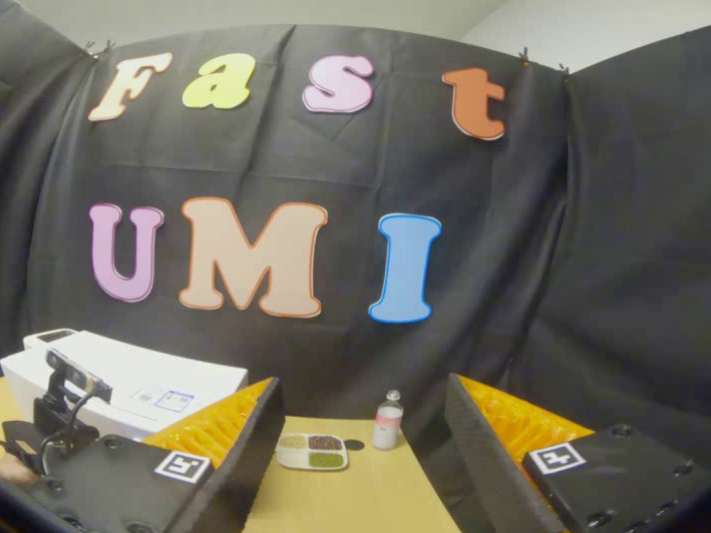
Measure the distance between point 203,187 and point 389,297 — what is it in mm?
641

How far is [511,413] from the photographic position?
4.07 inches

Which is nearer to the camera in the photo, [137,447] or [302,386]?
[137,447]

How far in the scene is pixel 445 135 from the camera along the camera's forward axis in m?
0.868

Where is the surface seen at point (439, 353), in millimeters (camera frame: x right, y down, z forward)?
(248, 295, 902)

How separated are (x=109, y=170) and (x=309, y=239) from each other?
2.490 feet

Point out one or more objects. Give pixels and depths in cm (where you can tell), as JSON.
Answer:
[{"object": "microwave", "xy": [126, 375]}, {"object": "table", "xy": [358, 520]}, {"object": "little bottle", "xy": [386, 420], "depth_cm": 71.5}, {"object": "small compartment tray", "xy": [312, 451], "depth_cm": 66.9}]

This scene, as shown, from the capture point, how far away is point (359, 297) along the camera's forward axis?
87.3 centimetres

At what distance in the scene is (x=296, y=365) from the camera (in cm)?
86.8

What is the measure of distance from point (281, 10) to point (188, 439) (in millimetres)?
2956

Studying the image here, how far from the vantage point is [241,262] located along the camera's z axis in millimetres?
832

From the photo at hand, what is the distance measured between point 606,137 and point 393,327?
965mm

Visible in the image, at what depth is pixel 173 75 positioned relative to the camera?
2.660ft

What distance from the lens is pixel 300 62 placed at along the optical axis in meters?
0.845

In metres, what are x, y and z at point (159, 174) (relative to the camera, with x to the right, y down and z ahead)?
(-0.603, -0.308, 0.815)

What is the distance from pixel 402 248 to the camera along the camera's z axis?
87.4cm

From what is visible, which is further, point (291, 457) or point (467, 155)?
point (467, 155)

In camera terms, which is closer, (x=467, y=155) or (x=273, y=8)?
(x=467, y=155)
